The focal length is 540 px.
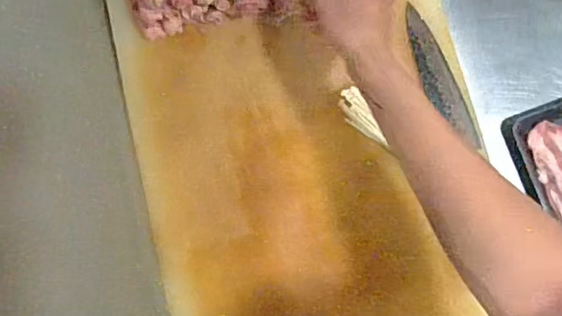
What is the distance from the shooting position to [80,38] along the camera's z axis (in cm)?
61.4

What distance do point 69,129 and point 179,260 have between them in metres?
0.18

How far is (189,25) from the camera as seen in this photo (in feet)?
2.14

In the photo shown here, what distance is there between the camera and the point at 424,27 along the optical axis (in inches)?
24.89

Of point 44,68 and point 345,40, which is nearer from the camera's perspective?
point 345,40

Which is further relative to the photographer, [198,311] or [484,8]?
[484,8]

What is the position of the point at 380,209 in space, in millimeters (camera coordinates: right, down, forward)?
(114, 58, 621)

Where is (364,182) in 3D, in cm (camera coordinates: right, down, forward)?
(9.7, 2.8, 62.4)

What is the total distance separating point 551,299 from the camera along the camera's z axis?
380mm

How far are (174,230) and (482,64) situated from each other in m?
0.45

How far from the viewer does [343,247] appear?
2.043ft

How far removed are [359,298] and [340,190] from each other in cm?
12.2

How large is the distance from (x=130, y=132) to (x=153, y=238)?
12.5 centimetres

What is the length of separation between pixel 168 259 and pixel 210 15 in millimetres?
287

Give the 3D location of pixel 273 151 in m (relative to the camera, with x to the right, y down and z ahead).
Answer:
(-0.008, -0.008, 0.635)

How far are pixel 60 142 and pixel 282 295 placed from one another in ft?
0.93

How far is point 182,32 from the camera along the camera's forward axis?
65.5 cm

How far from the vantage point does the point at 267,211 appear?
627 mm

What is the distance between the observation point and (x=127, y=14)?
65.8cm

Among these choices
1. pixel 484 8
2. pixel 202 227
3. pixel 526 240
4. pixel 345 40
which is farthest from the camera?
pixel 484 8

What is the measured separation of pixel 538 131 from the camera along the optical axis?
61.7 centimetres

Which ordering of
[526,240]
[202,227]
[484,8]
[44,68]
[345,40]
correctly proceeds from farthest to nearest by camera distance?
[484,8]
[202,227]
[44,68]
[345,40]
[526,240]

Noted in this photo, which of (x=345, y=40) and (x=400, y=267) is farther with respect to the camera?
(x=400, y=267)
